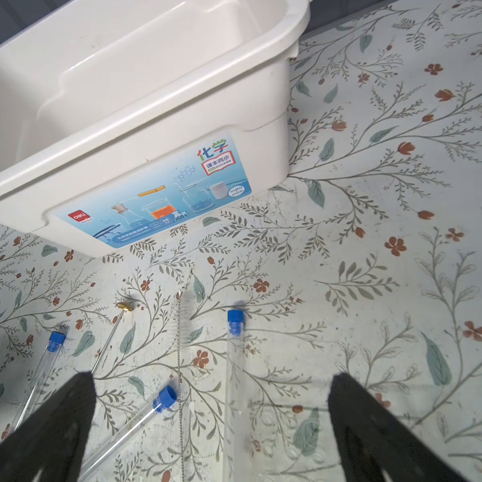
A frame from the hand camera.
Operator: Determine the axial distance between the fingertips and the big white plastic tub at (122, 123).
Options: 3.0cm | 13.0cm | 8.0cm | 4.9cm
Robot: 13.0cm
Operator: tool tip to the blue plastic lid at (165, 400), distance please
Options: 19.1cm | 8.2cm | 12.5cm | 5.3cm
Robot: 19.1cm
Operator: How far do I need to slide sideways to line up with the big white plastic tub?
Options: right by 5.7cm | left by 5.7cm
Robot: left by 5.7cm
Operator: Quick one: in the hand's frame, is the big white plastic tub up or down from the tool line, and how far?
Options: up by 6.6cm | down by 6.6cm
Robot: up by 6.6cm
